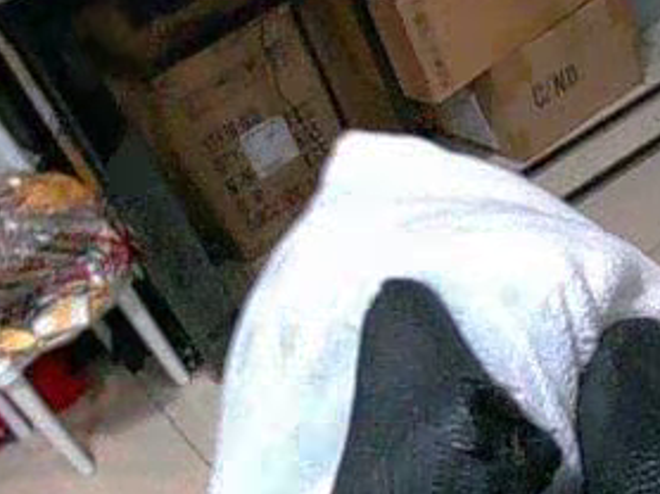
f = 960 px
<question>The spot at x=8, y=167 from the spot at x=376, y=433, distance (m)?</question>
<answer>From the spot at x=8, y=167 to the spot at x=376, y=433 it is 1.58 m.</answer>
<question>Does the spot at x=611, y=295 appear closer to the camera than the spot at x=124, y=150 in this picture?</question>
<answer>yes</answer>
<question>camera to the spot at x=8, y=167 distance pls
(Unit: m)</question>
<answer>In this image, the depth of the spot at x=8, y=167 is roughly 1.57 m.</answer>
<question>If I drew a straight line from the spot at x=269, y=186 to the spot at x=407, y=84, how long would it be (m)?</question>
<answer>The segment joining the spot at x=269, y=186 and the spot at x=407, y=84 has a length of 0.31 m.</answer>
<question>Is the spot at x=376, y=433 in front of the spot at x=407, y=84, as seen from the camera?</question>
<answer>yes</answer>
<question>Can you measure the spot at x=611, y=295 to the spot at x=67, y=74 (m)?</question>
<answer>From the spot at x=611, y=295 to the spot at x=67, y=74 it is 1.23 m.</answer>
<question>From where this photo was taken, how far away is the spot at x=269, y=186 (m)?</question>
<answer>From the lens, the spot at x=269, y=186 is about 1.70 m away.</answer>
